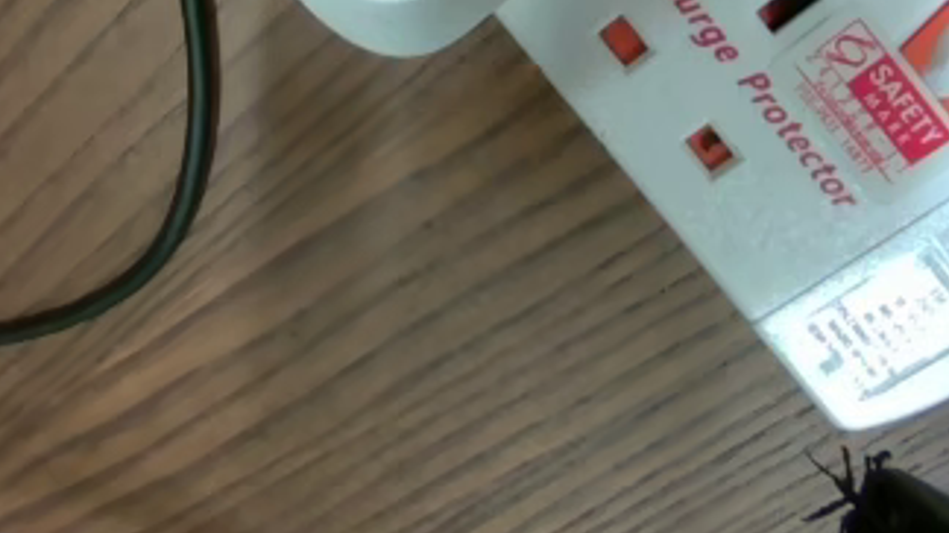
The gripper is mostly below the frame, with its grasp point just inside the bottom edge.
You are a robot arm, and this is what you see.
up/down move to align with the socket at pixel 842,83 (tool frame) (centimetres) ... up by 2.3
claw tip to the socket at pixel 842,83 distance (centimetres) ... 9.8
